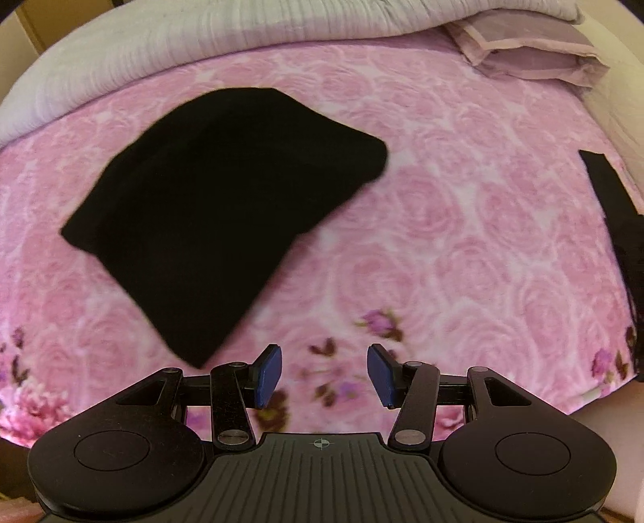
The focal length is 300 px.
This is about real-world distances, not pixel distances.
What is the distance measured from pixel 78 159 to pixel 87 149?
0.030 m

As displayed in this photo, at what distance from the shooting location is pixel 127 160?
41.8cm

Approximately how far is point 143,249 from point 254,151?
22.1 cm

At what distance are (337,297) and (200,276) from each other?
172 millimetres

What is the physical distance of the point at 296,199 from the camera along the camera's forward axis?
392 millimetres

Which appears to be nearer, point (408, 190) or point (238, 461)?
point (238, 461)

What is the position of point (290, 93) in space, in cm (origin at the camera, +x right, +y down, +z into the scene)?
(-5.8, -35.3, 49.4)

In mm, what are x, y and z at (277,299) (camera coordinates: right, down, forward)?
(-52, 27, 358)

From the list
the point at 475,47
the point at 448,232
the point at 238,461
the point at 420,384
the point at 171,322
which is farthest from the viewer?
the point at 475,47

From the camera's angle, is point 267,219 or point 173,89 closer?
point 267,219

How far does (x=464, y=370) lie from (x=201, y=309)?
0.327 m

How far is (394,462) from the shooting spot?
0.161 ft

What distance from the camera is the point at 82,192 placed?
429 mm

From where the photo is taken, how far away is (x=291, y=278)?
0.367 meters

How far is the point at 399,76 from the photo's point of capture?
0.514 meters

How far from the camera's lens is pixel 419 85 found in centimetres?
50.6

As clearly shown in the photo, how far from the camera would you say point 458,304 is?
13.87 inches

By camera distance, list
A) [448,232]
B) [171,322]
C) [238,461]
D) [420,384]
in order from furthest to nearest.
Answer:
[448,232] > [171,322] > [420,384] > [238,461]

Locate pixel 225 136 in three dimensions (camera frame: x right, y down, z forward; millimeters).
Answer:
(-150, -223, 419)

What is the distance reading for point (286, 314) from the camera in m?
0.352

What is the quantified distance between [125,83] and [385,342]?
82.6 cm

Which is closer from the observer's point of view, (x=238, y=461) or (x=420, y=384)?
(x=238, y=461)

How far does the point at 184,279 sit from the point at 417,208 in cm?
33.1
